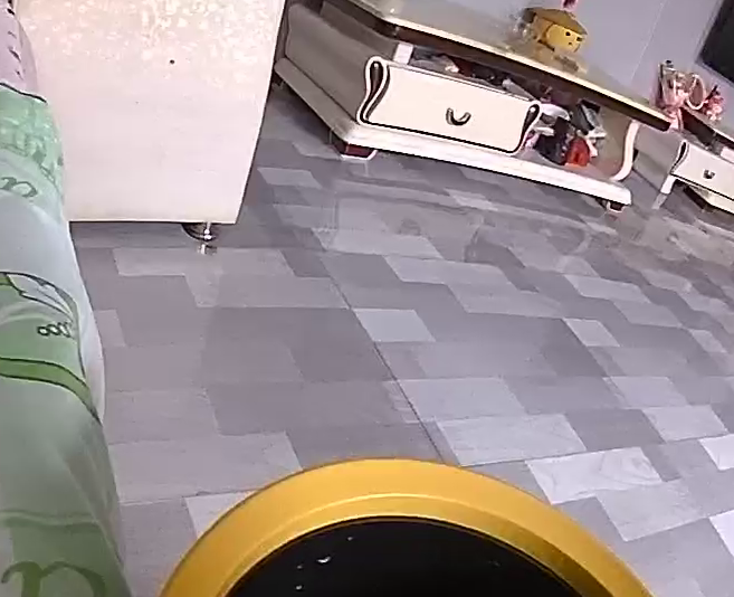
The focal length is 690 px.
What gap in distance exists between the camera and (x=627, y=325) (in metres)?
1.797

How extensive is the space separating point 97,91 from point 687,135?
10.152 ft

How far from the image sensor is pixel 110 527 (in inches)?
11.05

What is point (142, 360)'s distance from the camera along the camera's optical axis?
3.400ft

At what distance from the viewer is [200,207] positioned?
1.320 m

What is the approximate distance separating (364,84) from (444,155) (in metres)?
0.360

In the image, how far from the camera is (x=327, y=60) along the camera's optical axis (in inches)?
81.24

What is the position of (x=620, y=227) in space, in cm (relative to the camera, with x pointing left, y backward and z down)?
(-97.2, -251.6, -30.8)

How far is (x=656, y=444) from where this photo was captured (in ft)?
4.535

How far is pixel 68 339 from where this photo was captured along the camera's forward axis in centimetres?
35.7

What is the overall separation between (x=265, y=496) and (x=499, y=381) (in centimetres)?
110.9

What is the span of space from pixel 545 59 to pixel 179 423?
1.845 m

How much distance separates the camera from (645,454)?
1334 millimetres

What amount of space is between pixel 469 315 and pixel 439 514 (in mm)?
1189

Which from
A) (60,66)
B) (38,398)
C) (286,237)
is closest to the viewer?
(38,398)

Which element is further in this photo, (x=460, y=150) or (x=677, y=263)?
(x=677, y=263)

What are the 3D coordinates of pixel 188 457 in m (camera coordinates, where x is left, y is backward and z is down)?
(0.245, -0.905, 0.217)

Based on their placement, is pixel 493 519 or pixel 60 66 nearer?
pixel 493 519

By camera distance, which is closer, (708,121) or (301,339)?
(301,339)

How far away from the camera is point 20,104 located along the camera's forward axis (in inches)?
24.15

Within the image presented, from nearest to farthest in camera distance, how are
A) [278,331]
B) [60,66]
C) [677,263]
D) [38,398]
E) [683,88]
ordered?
[38,398]
[60,66]
[278,331]
[677,263]
[683,88]

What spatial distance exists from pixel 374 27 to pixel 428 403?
1.164m

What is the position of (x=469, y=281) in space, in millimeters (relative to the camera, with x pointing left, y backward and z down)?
(-246, -1640, -47)
